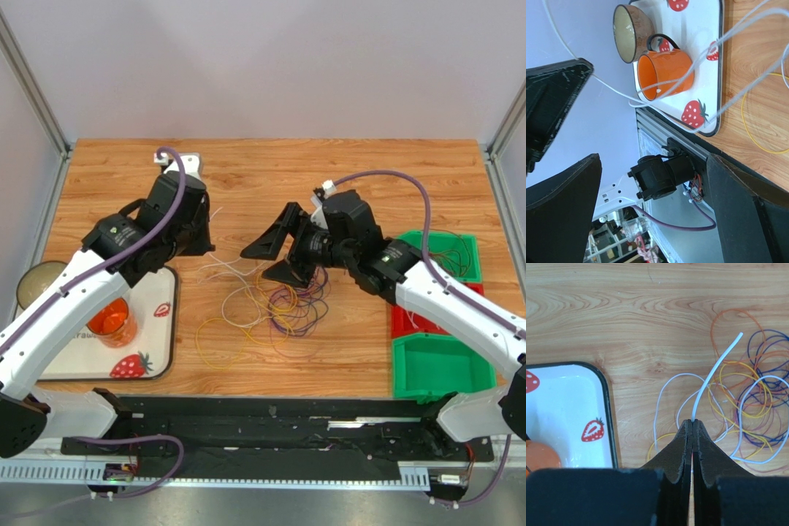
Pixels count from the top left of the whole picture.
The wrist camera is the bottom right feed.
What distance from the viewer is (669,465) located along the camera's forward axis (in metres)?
0.079

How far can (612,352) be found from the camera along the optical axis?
0.388m

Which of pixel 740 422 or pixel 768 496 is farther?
pixel 740 422

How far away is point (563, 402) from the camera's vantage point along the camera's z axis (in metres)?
0.385

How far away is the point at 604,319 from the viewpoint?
1.270ft

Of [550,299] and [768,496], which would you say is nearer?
[768,496]

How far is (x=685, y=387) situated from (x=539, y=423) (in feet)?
0.749

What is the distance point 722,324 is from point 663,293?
0.110m

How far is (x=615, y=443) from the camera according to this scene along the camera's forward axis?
39.1cm

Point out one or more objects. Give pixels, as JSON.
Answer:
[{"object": "white cable", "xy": [714, 369]}]

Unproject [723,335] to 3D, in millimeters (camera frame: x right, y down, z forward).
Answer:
(111, -100, 389)

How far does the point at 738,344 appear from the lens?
1.277 feet

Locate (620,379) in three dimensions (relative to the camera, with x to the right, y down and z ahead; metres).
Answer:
(-0.056, -0.024, 0.389)

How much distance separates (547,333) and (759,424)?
1.221 ft

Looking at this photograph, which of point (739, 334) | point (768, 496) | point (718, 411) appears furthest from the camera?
point (718, 411)

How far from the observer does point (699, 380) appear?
390 mm

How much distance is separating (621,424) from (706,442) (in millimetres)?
300

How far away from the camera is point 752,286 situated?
15.25 inches
